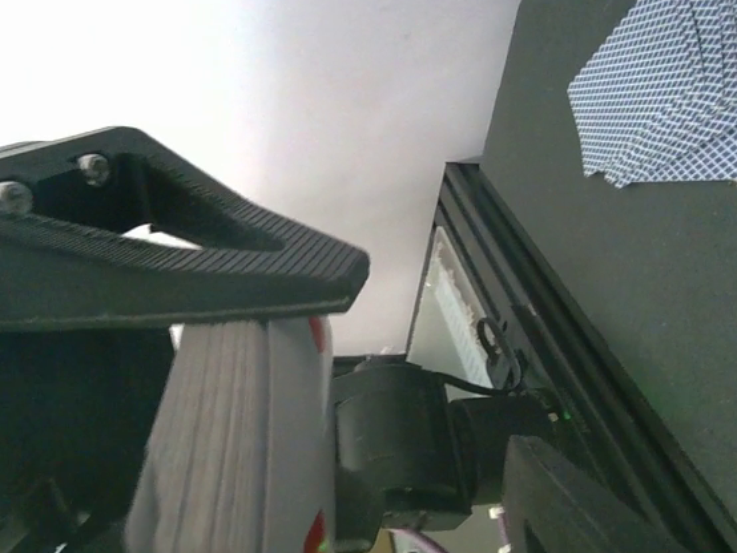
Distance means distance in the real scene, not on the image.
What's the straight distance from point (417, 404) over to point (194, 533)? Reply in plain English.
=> Straight-line distance, point (417, 404) to point (194, 533): 22.9 centimeters.
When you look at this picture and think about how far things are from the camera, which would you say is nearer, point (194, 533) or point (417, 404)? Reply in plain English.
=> Weighing point (194, 533) against point (417, 404) for camera distance, the nearer is point (194, 533).
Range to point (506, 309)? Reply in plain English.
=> From the lens, point (506, 309) is about 38.9 centimeters away.
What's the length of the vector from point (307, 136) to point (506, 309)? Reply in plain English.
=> The actual distance between point (307, 136) and point (506, 309) is close to 25.8 centimeters.
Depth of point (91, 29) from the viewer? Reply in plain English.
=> In this image, the depth of point (91, 29) is roughly 42.6 centimeters.
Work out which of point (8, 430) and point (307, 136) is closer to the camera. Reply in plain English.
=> Comparing how far point (8, 430) and point (307, 136) are from the camera, the nearer is point (8, 430).
